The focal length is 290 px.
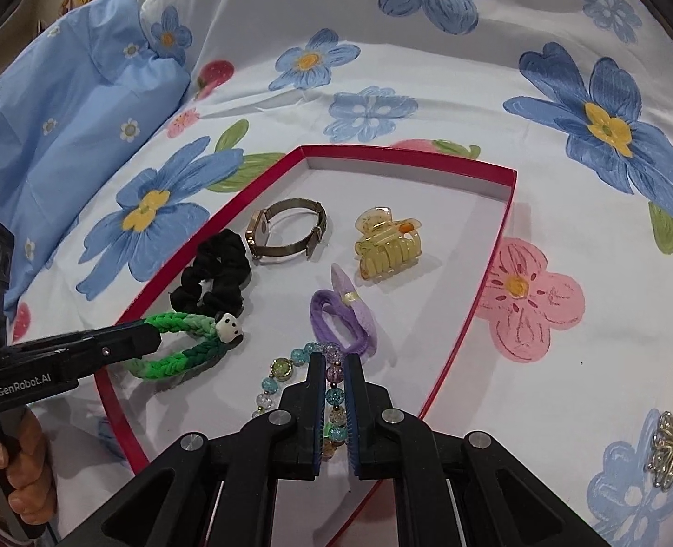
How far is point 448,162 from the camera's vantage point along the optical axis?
20.0 cm

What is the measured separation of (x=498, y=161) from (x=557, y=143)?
8.9 centimetres

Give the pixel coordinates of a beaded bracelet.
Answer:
(278, 367)

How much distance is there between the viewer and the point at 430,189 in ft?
0.696

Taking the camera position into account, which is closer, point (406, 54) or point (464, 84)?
point (464, 84)

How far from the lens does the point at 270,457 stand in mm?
60

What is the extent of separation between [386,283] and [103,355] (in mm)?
172

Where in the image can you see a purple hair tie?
(343, 317)

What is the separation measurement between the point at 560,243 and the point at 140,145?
0.674m

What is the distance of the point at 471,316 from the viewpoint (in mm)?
112

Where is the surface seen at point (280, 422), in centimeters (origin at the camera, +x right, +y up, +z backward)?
(-1.6, -4.2, -7.2)

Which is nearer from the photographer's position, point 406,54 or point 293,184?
point 293,184

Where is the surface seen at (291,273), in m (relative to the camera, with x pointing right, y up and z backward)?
(-0.031, 0.000, -0.195)

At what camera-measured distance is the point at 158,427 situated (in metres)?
0.140

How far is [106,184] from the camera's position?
0.405m

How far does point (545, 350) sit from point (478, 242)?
80 millimetres

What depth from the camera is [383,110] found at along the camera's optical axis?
0.289 metres

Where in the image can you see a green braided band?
(185, 349)

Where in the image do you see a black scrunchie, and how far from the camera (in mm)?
(214,274), 196 mm

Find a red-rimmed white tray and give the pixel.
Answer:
(505, 200)

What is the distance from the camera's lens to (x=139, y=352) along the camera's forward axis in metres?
0.134

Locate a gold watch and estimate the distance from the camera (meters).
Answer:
[288,233], 0.220 meters

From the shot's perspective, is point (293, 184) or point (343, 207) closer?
point (343, 207)
